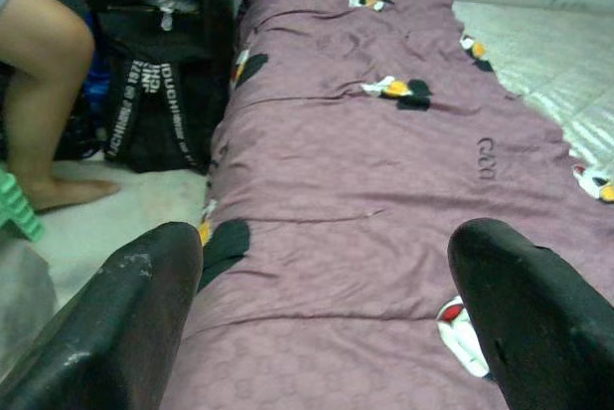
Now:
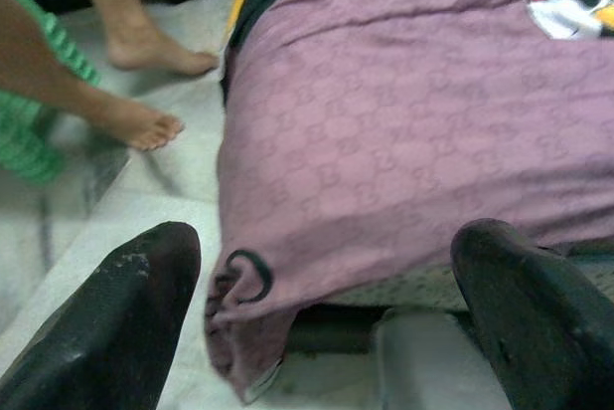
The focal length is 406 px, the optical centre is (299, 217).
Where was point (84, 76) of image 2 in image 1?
[28, 230]
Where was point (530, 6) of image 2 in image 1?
[440, 326]
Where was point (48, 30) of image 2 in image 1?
[4, 190]
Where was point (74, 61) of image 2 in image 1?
[21, 217]
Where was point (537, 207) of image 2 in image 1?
out of view
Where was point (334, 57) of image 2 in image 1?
[279, 352]
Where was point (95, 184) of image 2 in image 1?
[4, 356]
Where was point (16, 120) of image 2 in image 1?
out of view
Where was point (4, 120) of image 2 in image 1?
out of view
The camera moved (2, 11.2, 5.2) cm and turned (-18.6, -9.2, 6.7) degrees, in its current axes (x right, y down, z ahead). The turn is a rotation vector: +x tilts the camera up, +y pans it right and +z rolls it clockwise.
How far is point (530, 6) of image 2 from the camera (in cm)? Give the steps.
Match in image 1: (440, 326)
Lens distortion: small
Corrected for the turn = (440, 326) rotated by (18.6, 9.2, -6.7) degrees = (518, 173)
Parallax in y = 173 - 6 = 167 px
Pixels from centre = 173 - 217 = -44 px
Depth = (focal length * move down - pixels from centre * move ahead) / parallax = (406 * 11.2 - (-44) * 5.2) / 167 = (4547.2 - (-228.8)) / 167 = 4776 / 167 = 28.6 cm
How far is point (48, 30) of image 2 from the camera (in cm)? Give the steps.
Match in image 1: (4, 190)
Lens distortion: small
Corrected for the turn = (4, 190) rotated by (18.6, 9.2, -6.7) degrees = (72, 91)
Parallax in y = 91 - 30 = 61 px
Pixels from centre = 91 - 217 = -126 px
Depth = (focal length * move down - pixels from centre * move ahead) / parallax = (406 * 11.2 - (-126) * 5.2) / 61 = (4547.2 - (-655.2)) / 61 = 5202.4 / 61 = 85.3 cm
